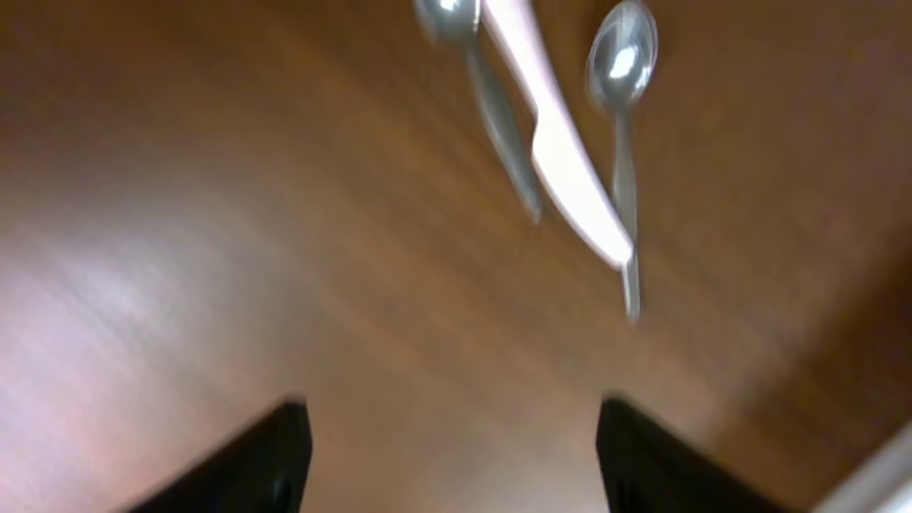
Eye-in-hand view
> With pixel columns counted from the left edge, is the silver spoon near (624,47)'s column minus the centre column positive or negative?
positive
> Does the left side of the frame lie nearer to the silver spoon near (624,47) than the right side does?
no
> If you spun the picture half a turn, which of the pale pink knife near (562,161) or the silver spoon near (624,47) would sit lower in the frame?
the silver spoon
